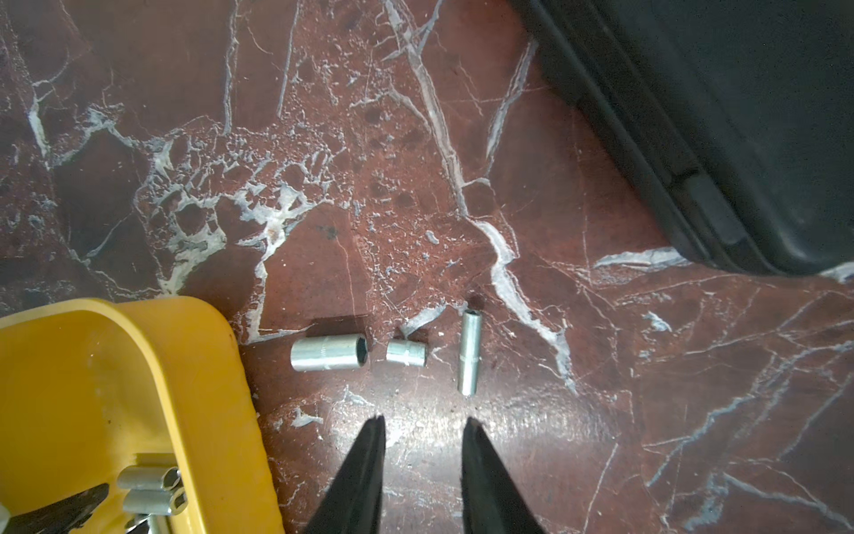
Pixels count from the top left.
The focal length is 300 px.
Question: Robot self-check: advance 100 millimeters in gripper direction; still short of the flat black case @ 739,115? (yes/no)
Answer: No

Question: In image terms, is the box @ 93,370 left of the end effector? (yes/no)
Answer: Yes

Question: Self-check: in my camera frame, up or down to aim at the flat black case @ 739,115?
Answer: Up

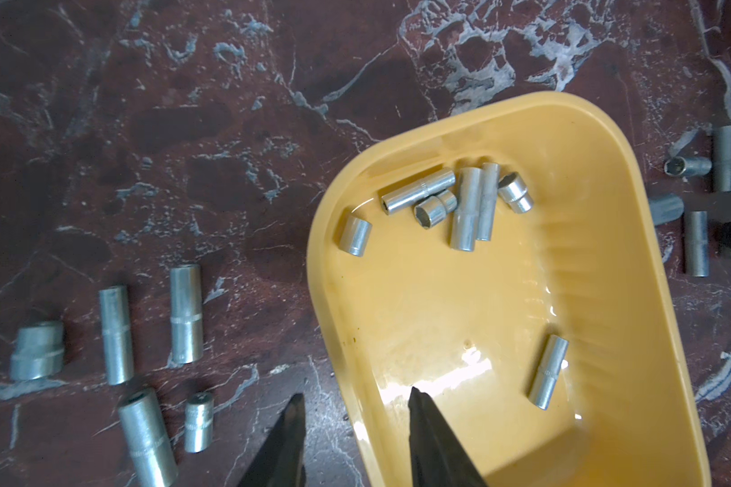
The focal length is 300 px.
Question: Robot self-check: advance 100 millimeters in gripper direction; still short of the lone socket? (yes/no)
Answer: No

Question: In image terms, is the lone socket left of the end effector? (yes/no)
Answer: No

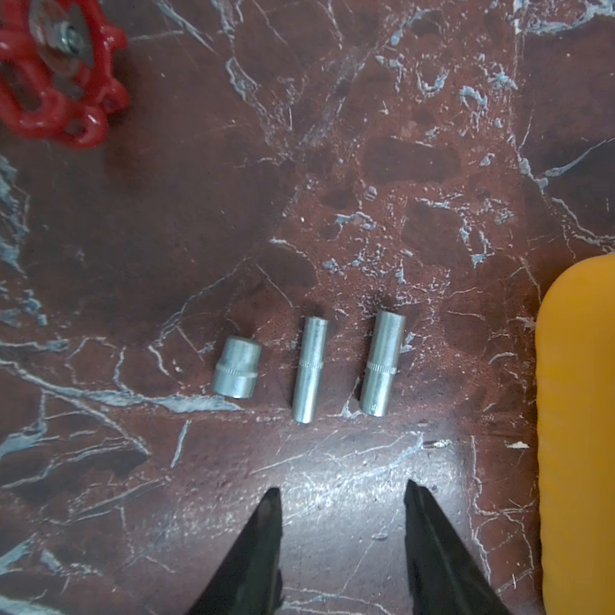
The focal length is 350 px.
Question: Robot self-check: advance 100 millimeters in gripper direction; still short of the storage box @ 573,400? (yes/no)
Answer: No

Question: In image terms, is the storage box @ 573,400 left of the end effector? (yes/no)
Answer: No

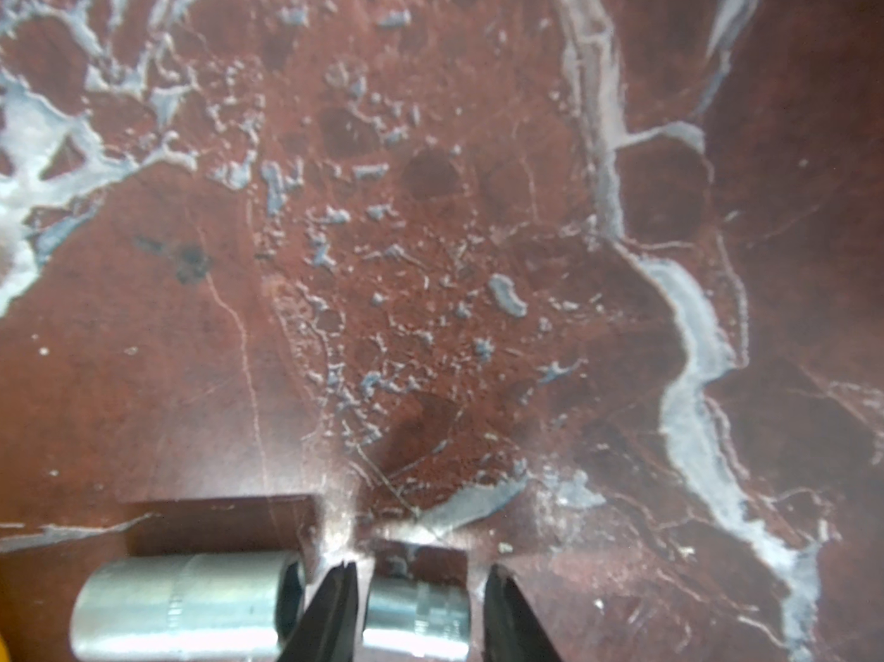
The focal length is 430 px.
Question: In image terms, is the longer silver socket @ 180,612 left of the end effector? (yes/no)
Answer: Yes

